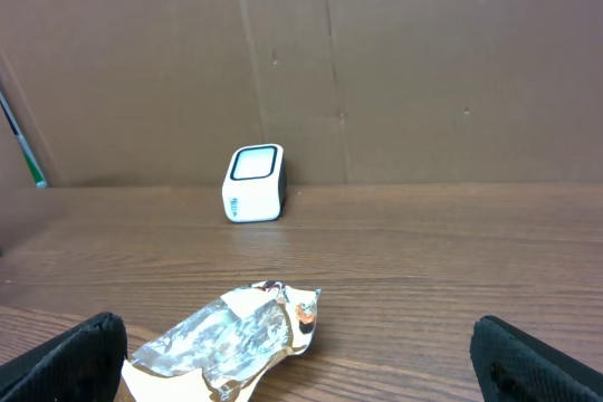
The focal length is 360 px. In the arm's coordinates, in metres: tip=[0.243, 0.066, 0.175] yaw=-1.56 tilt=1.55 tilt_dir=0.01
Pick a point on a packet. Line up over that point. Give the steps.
Packet: pixel (206, 362)
Going straight down, the gripper lands: below the image
Error right in the image ≈ -0.101 m
Error up in the image ≈ 0.135 m
Image right, in the arm's axes = (cos(yaw), sin(yaw)) = (cos(-1.56), sin(-1.56)) = (0.011, -1.000)
Image up, in the arm's axes = (-sin(yaw), cos(yaw)) = (1.000, 0.011)
Move = error right × image right + error up × image up = -0.101 × (0.011, -1.000) + 0.135 × (1.000, 0.011) = (0.134, 0.102) m
Goal = tip + move = (0.243, 0.066) + (0.134, 0.102) = (0.377, 0.168) m
Length of the move = √(0.134² + 0.102²) = 0.168 m
Lined up before the move (within 0.02 m)? 0.168 ≥ 0.02, so no
